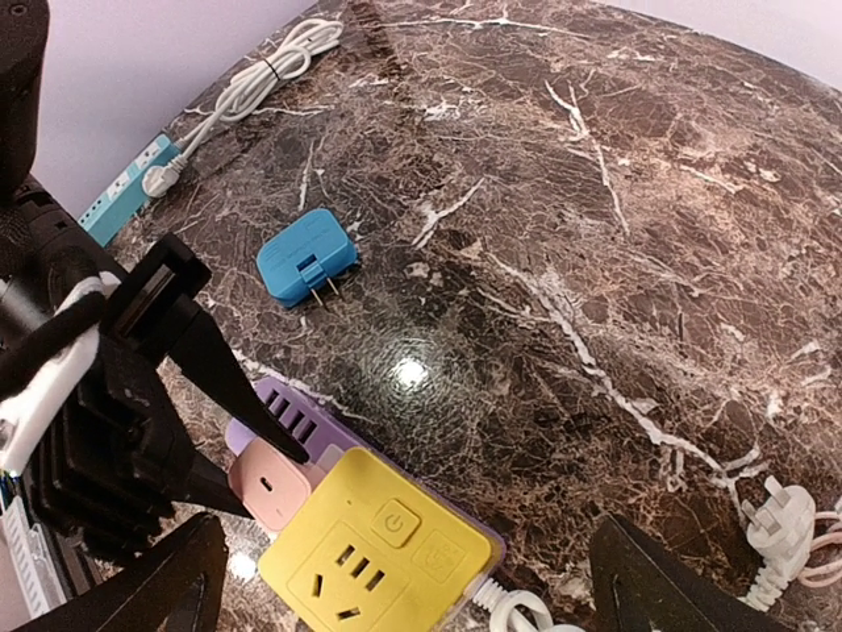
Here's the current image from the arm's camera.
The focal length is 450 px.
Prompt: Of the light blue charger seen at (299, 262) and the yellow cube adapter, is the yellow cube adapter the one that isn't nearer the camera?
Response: No.

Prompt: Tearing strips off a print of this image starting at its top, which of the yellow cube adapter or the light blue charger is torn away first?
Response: The light blue charger.

